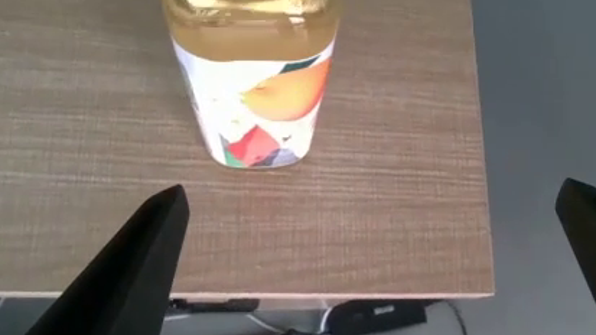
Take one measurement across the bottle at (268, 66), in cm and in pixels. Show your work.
Physical size ≈ 5.5 cm
Endpoints: (181, 66), (329, 66)
Size in the image = 329 - 181 = 148 px
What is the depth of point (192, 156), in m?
0.285
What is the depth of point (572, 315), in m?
1.065
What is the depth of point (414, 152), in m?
0.305
